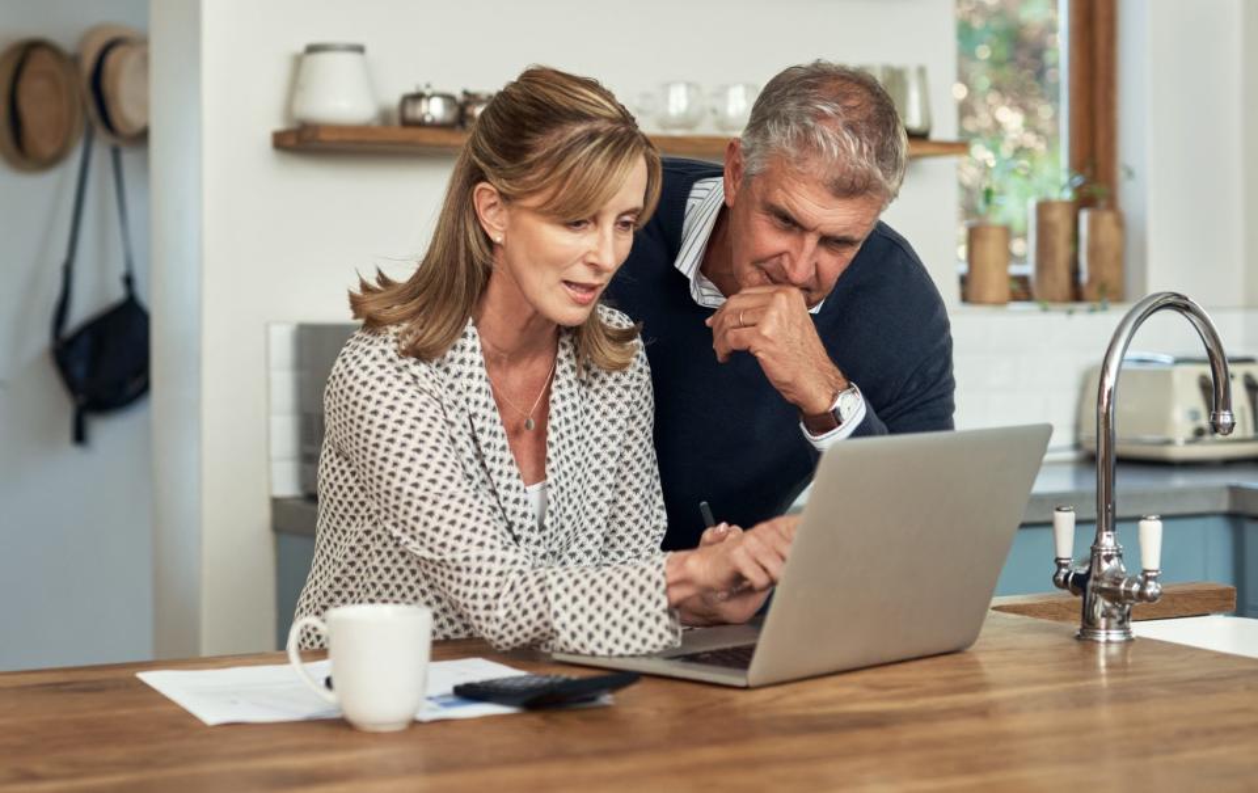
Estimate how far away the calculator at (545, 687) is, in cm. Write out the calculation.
Endpoints: (453, 689), (637, 681)
Real size ~ 16.4 cm
Size in pixels = sqrt((637 - 453)**2 + (689 - 681)**2) = 184 px
Focal length ~ 1780 px
Distance from the camera = focal length * real size / size in pixels = 1780 * 16.4 / 184 = 158.7 cm
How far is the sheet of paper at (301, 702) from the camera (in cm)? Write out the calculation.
Endpoints: (144, 683), (521, 673)
Real size ~ 35.2 cm
Size in pixels = sqrt((521 - 144)**2 + (683 - 673)**2) = 377 px
Distance from the camera = focal length * real size / size in pixels = 1780 * 35.2 / 377 = 166.2 cm
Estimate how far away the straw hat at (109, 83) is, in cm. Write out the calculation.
Endpoints: (115, 24), (115, 140)
Real size ~ 33.8 cm
Size in pixels = 140 - 24 = 116 px
Distance from the camera = focal length * real size / size in pixels = 1780 * 33.8 / 116 = 518.7 cm
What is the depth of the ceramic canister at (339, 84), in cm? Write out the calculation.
Endpoints: (288, 108), (379, 108)
Real size ~ 18.4 cm
Size in pixels = 379 - 288 = 91 px
Distance from the camera = focal length * real size / size in pixels = 1780 * 18.4 / 91 = 359.9 cm
